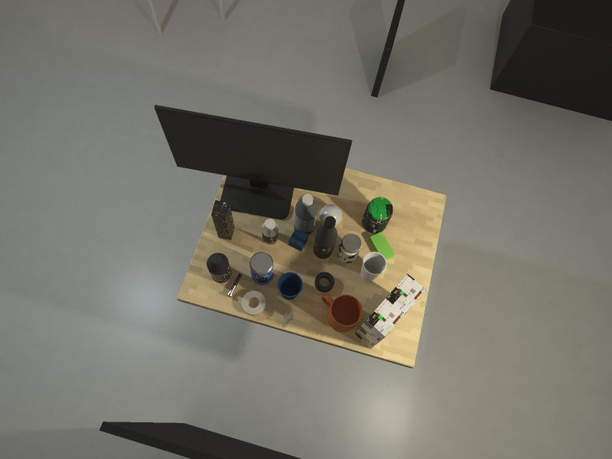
Question: For the log: distance between the bottle at pixel (219, 268) and the jar at pixel (349, 248)? Roughly is fine. Say it as you would aloud.
Answer: Thirty-seven centimetres.

Question: Can you tell if the bottle at pixel (219, 268) is closer to the camera than pixel (354, 164)?
Answer: Yes.

Question: between the cup at pixel (372, 265) and pixel (470, 135) which is further from camera
Answer: Pixel (470, 135).

Question: What's the spatial distance between the cup at pixel (372, 265) and pixel (262, 259)? Roughly is fine. Say it as you would aloud.
Answer: Thirty-five centimetres.

Question: Which is closer to the camera if you compare the jar at pixel (349, 248) and pixel (413, 141)?
Answer: The jar at pixel (349, 248).

Question: Estimate the camera's range to pixel (216, 213). Roughly is fine. Say it as you would aloud.
Answer: One hundred thirty-seven centimetres.

Question: What distance separates pixel (590, 366) from the camera? Roughly is fine. Say it as you would aloud.
Answer: Two hundred thirty-five centimetres.

